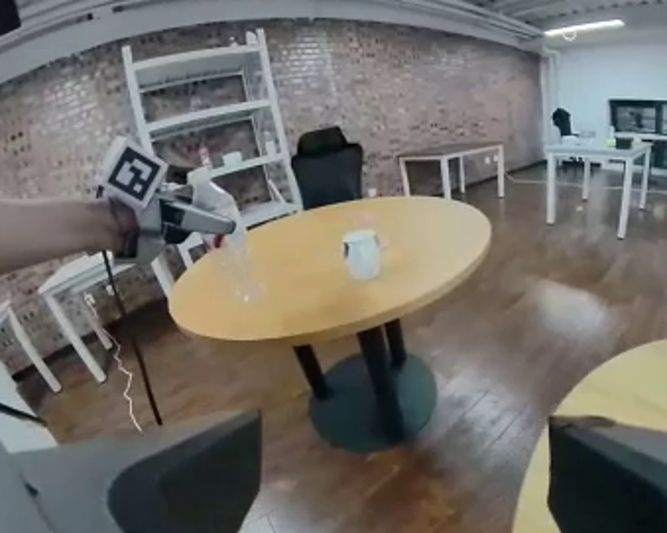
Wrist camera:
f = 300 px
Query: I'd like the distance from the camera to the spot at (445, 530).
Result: 0.663 metres
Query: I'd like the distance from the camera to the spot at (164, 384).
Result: 1.705 metres
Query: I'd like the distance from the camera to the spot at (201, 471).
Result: 0.066 metres
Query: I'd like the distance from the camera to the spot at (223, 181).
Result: 2.829 metres
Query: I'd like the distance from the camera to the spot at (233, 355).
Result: 1.821 metres
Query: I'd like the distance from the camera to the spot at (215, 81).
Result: 2.521 metres
